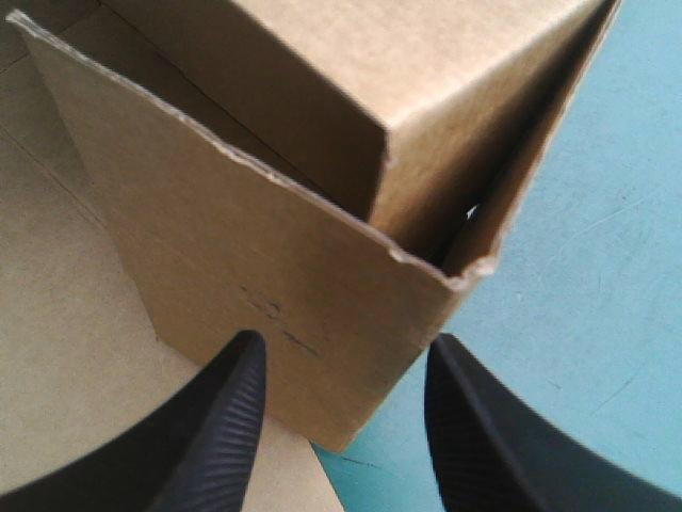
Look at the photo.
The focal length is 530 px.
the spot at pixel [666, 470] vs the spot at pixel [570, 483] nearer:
The spot at pixel [570, 483]
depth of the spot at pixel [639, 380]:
10.8 inches
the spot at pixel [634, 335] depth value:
11.1 inches
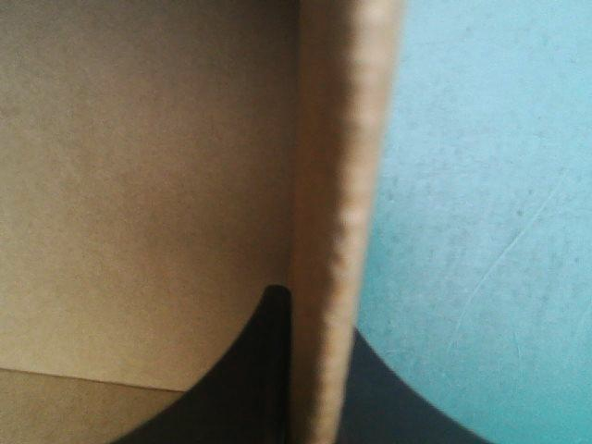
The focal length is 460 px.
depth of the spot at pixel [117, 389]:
7.4 inches
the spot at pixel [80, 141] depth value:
7.1 inches
